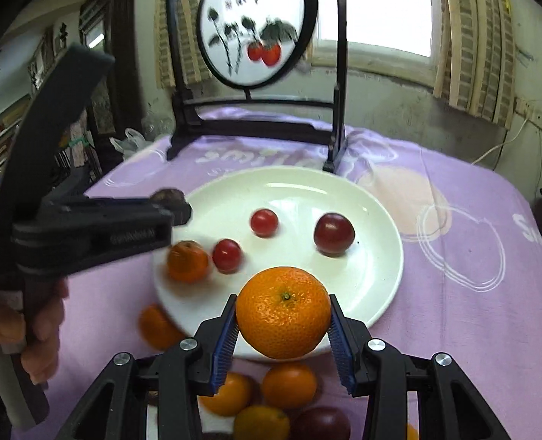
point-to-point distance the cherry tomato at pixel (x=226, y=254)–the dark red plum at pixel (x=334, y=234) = 102 millimetres
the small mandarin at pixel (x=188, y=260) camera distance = 199 millimetres
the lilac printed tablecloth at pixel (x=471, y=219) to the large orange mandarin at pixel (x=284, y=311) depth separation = 158 millimetres
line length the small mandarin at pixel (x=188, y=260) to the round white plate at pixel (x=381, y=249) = 189 millimetres
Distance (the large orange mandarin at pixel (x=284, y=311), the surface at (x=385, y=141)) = 459 millimetres
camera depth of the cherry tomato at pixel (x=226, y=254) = 210 millimetres
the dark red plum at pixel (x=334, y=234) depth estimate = 213 millimetres
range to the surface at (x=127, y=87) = 1101 millimetres
